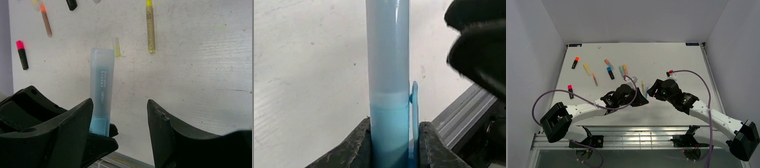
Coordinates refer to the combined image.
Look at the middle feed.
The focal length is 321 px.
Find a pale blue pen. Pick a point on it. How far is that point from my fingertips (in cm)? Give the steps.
Where the fingertips would meet: at (398, 127), depth ≈ 14.9 cm
Pale blue pen: at (388, 0), depth ≈ 9.8 cm
Forward = object depth - fingertip depth = 9.8 - 14.9 = -5.1 cm
Right of the fingertips ≈ -0.1 cm
Down from the fingertips ≈ -4.5 cm
Total distance = √(forward² + right² + down²) = √((-5.1)² + (-0.1)² + (-4.5)²) = 6.8 cm
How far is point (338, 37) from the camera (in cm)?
26.2
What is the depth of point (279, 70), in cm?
22.8
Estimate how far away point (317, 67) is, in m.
0.250
